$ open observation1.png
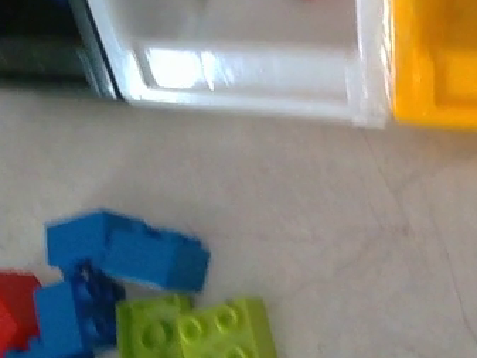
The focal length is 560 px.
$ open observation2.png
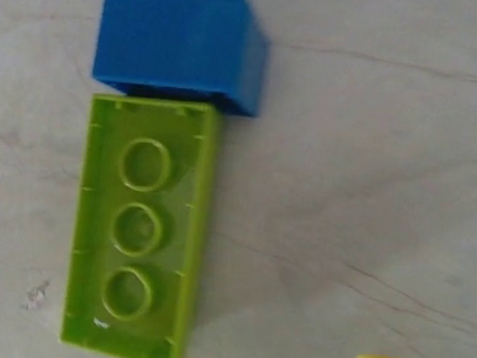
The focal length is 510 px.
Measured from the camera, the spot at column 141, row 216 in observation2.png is 12 centimetres away.
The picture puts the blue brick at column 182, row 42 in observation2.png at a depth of 10 centimetres.
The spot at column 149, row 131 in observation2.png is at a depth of 12 centimetres.
